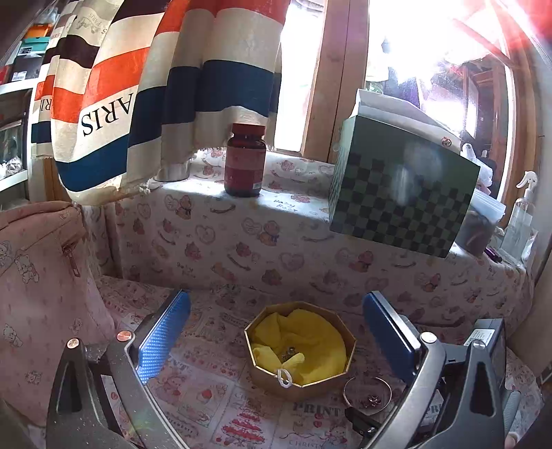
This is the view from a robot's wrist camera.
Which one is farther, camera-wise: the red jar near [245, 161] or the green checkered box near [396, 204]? red jar
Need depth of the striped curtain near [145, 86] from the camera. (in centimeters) 16.7
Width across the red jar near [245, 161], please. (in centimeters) 5.5
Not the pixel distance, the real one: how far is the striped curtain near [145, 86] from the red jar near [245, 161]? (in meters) 0.168
